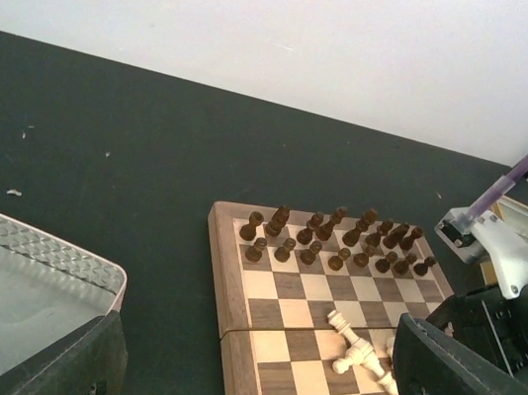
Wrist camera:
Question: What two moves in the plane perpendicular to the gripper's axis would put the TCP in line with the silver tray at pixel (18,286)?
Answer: Left 19.6 cm, down 12.0 cm

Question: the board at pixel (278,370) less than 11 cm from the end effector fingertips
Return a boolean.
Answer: False

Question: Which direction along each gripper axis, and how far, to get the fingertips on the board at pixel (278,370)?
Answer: Right 1.3 cm, down 18.9 cm, forward 15.6 cm

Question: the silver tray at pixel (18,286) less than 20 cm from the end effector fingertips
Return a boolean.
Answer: False

